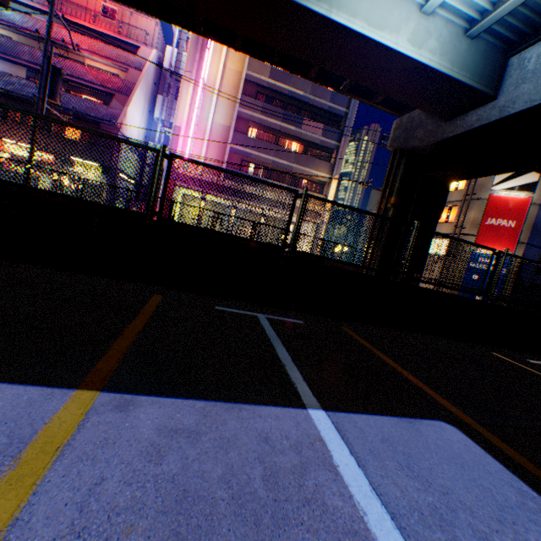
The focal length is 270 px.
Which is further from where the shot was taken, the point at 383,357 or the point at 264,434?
the point at 383,357

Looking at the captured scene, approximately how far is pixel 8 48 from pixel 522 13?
32530 millimetres

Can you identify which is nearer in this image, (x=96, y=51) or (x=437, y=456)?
(x=437, y=456)

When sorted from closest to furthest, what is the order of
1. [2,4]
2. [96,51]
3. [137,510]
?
[137,510] < [2,4] < [96,51]

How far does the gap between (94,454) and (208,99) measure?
27.4 m

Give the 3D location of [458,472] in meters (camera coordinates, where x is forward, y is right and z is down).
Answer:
(1.69, 1.17, 1.26)

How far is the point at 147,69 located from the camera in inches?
984

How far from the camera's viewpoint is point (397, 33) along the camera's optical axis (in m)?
8.16

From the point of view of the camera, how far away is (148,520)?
3.33 feet

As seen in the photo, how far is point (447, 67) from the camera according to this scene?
8.68 metres

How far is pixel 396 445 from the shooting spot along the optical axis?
1808mm

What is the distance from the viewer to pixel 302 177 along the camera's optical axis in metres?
27.3

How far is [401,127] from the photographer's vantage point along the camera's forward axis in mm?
14031

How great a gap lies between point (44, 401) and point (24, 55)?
32462mm

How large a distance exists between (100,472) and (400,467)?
160cm

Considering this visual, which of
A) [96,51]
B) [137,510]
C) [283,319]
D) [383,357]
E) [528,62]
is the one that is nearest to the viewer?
[137,510]

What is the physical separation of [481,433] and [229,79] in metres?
28.2

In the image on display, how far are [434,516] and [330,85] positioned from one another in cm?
1583

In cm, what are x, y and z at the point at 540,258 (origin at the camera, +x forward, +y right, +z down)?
(2198, 2195, -100)

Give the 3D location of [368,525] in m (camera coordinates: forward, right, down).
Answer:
(1.20, 0.44, 1.13)

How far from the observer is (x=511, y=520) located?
142 cm

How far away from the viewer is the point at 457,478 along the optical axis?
163cm
